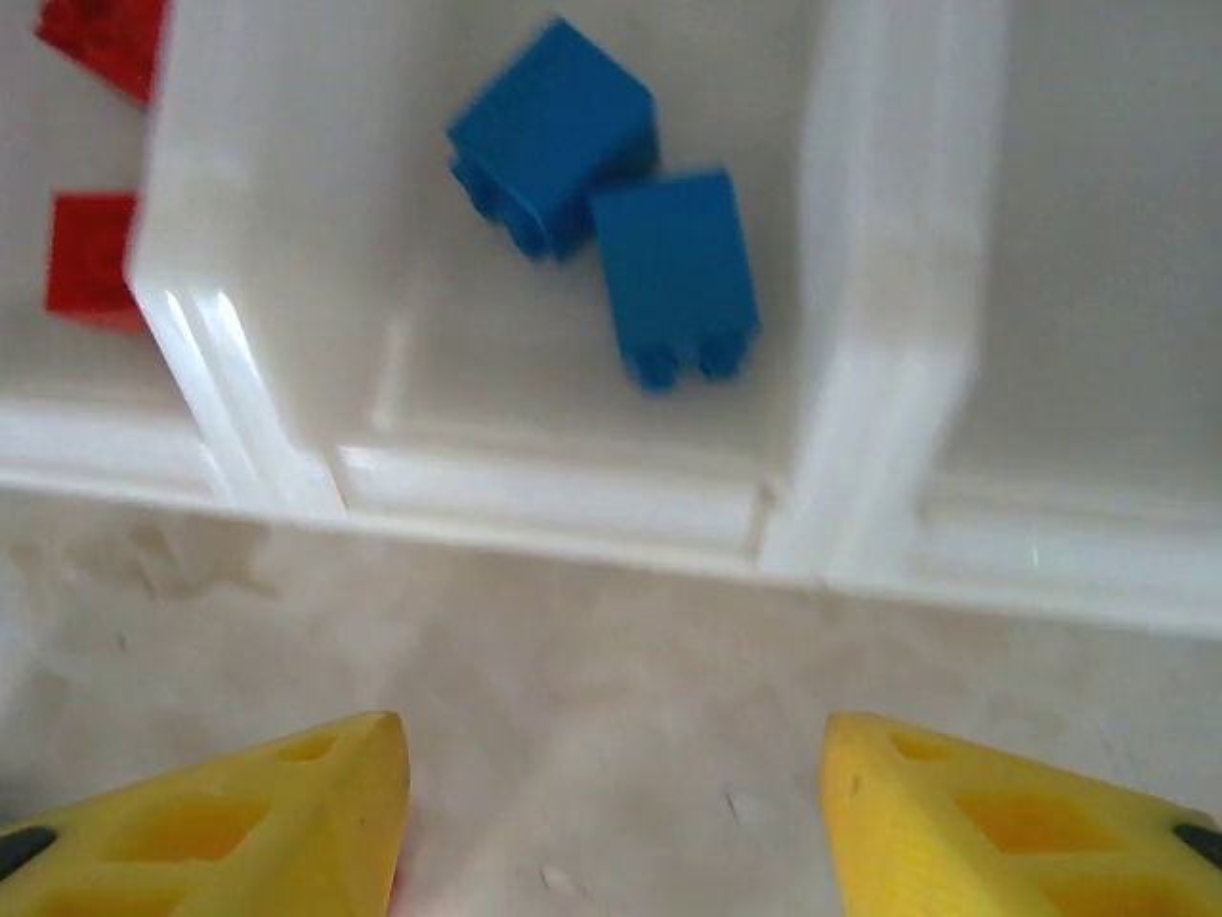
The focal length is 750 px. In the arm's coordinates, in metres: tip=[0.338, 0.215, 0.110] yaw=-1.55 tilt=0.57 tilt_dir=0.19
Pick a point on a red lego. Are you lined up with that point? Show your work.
Red lego: at (86, 287)
Spot straight below the gripper: (656, 646)
Error right in the image: about -0.143 m
Error up in the image: about 0.092 m
Image right, in the arm's axes = (cos(yaw), sin(yaw)) = (cos(-1.55), sin(-1.55)) = (0.021, -1.000)
Image up, in the arm's axes = (-sin(yaw), cos(yaw)) = (1.000, 0.021)
Move = error right * image right + error up * image up = -0.143 * (0.021, -1.000) + 0.092 * (1.000, 0.021) = (0.089, 0.145) m
New position = tip + move = (0.338, 0.215) + (0.089, 0.145) = (0.427, 0.360) m
Length of the move = sqrt(0.089^2 + 0.145^2) = 0.170 m
Lined up (within 0.02 m)? 0.170 >= 0.02, so no
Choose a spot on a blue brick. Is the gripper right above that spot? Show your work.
Blue brick: at (673, 243)
Spot straight below the gripper: (656, 646)
Error right in the image: about 0.007 m
Error up in the image: about 0.093 m
Image right, in the arm's axes = (cos(yaw), sin(yaw)) = (cos(-1.55), sin(-1.55)) = (0.021, -1.000)
Image up, in the arm's axes = (-sin(yaw), cos(yaw)) = (1.000, 0.021)
Move = error right * image right + error up * image up = 0.007 * (0.021, -1.000) + 0.093 * (1.000, 0.021) = (0.093, -0.005) m
New position = tip + move = (0.338, 0.215) + (0.093, -0.005) = (0.431, 0.210) m
Length of the move = sqrt(0.093^2 + (-0.005)^2) = 0.093 m
Lined up (within 0.02 m)? 0.093 >= 0.02, so no
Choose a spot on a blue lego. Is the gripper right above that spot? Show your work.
Blue lego: at (562, 125)
Spot straight below the gripper: (656, 646)
Error right in the image: about -0.018 m
Error up in the image: about 0.121 m
Image right, in the arm's axes = (cos(yaw), sin(yaw)) = (cos(-1.55), sin(-1.55)) = (0.021, -1.000)
Image up, in the arm's axes = (-sin(yaw), cos(yaw)) = (1.000, 0.021)
Move = error right * image right + error up * image up = -0.018 * (0.021, -1.000) + 0.121 * (1.000, 0.021) = (0.121, 0.021) m
New position = tip + move = (0.338, 0.215) + (0.121, 0.021) = (0.459, 0.236) m
Length of the move = sqrt(0.121^2 + 0.021^2) = 0.123 m
Lined up (within 0.02 m)? 0.123 >= 0.02, so no
